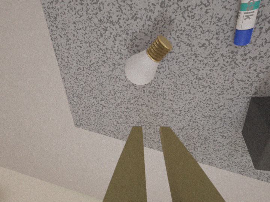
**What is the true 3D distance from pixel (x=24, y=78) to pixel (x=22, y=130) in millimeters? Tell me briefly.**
Roughly 1101 mm.

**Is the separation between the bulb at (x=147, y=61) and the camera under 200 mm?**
Yes

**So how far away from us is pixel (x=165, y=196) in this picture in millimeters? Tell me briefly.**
Somewhere near 2332 mm.

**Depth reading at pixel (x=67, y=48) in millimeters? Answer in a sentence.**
That's 170 mm.

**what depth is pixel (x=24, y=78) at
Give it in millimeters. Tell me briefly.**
Maybe 1229 mm.

